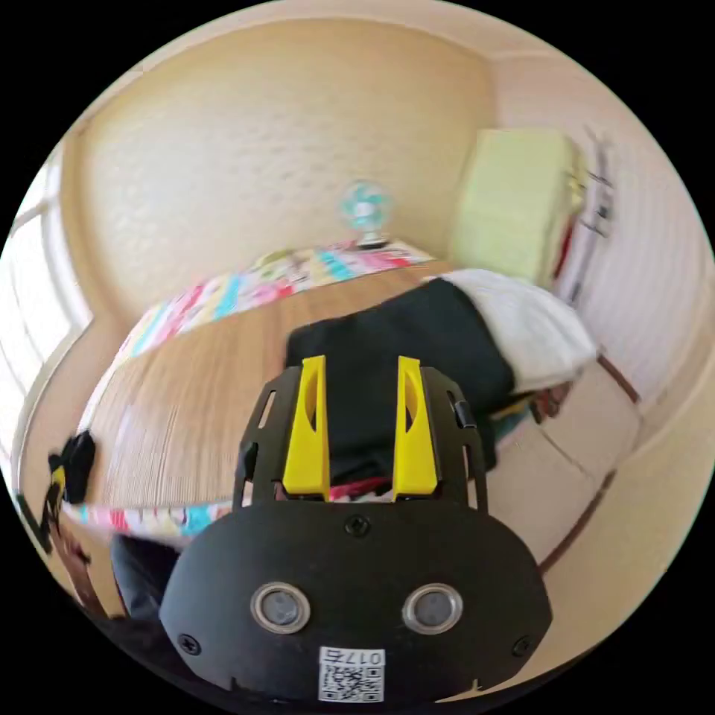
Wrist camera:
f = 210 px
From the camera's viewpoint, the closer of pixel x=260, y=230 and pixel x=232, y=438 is pixel x=232, y=438.
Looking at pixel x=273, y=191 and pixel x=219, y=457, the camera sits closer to pixel x=219, y=457.
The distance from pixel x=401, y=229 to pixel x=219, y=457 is 143.9 centimetres.
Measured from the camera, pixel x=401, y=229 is 114.7 centimetres away.
